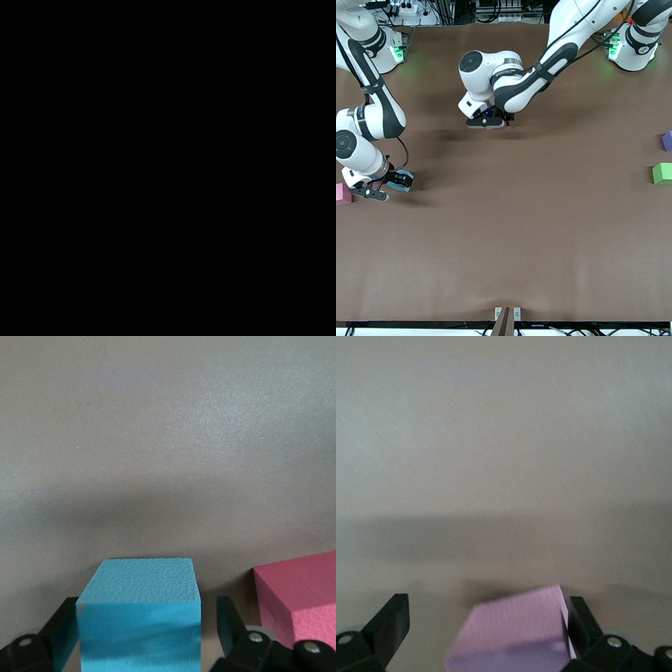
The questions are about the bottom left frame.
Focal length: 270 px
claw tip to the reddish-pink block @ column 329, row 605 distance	9.6 cm
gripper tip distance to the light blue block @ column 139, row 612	4.1 cm
